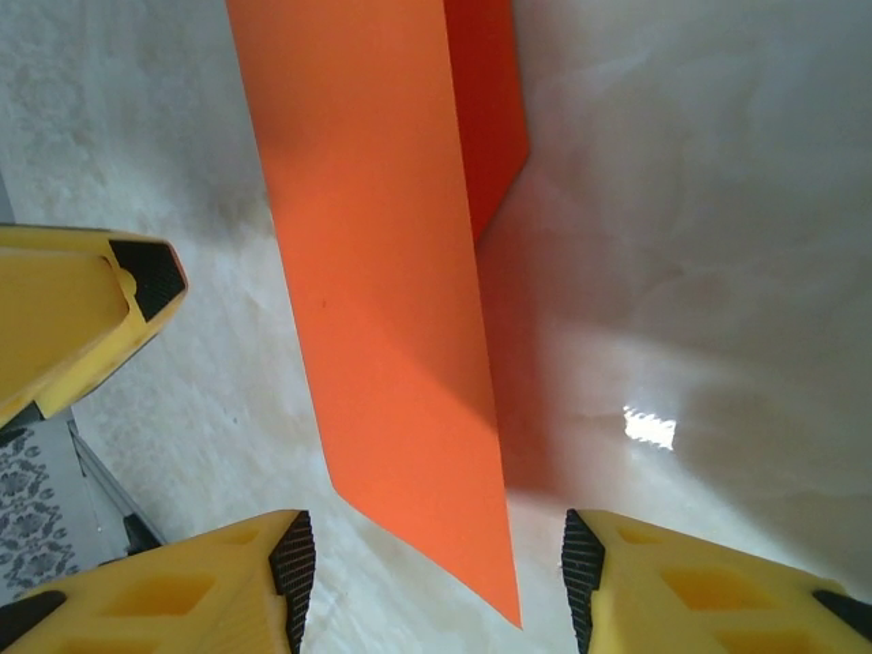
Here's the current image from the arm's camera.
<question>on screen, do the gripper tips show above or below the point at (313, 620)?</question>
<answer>Above.</answer>
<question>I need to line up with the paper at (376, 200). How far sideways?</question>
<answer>14 mm left.</answer>
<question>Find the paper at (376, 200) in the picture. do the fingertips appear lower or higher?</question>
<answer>Lower.</answer>
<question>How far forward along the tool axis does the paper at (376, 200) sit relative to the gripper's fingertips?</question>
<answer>51 mm.</answer>
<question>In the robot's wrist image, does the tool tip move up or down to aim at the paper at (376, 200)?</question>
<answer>Up.</answer>
